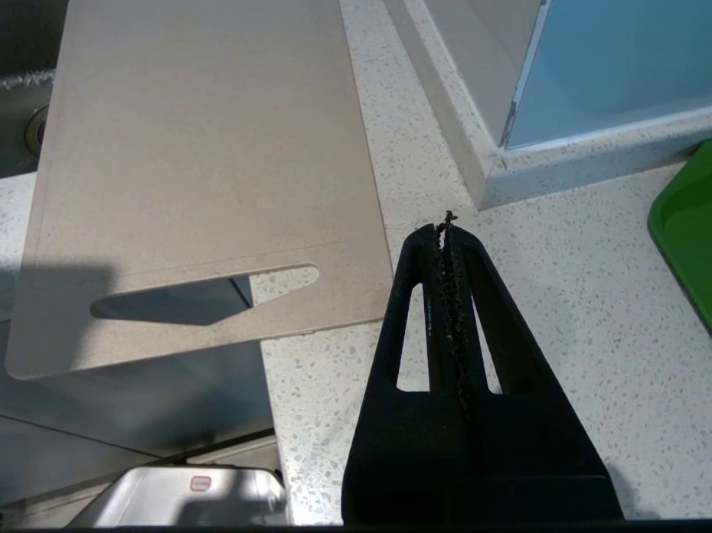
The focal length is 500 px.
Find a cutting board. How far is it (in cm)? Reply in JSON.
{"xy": [207, 183], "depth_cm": 36.7}
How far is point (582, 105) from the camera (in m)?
0.321
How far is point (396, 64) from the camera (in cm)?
43.3
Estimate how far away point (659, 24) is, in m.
0.273
